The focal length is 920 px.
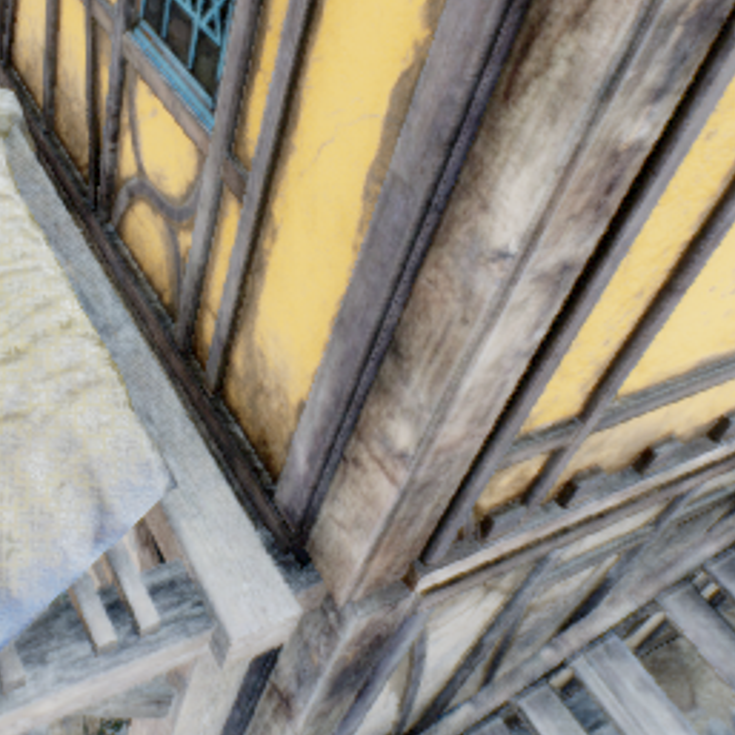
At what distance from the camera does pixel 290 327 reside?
2.83m

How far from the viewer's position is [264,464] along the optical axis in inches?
126

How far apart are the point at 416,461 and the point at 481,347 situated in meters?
0.44

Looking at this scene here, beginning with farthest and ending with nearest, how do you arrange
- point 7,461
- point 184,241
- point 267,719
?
1. point 267,719
2. point 184,241
3. point 7,461

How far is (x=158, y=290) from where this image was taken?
359 cm

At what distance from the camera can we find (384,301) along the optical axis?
235cm

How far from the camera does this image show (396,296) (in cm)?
235

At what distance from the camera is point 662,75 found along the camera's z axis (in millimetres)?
1850

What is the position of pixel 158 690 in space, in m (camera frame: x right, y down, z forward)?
(-0.75, 1.12, 3.26)

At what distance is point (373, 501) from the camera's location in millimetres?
2770

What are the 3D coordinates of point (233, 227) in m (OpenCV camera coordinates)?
(-0.45, -0.47, 2.96)

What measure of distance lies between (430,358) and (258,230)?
76 centimetres

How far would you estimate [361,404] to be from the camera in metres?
2.68

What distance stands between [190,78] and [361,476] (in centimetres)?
140

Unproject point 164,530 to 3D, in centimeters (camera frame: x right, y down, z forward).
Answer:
(-70, 54, 309)

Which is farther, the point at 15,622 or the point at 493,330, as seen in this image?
the point at 15,622

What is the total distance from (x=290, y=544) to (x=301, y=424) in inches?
19.5

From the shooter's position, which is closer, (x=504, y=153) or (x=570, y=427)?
(x=504, y=153)

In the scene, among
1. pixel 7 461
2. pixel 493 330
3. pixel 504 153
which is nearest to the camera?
pixel 504 153

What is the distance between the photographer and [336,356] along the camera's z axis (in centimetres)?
260

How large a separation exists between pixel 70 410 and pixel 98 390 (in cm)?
14

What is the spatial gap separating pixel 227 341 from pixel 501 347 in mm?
1139
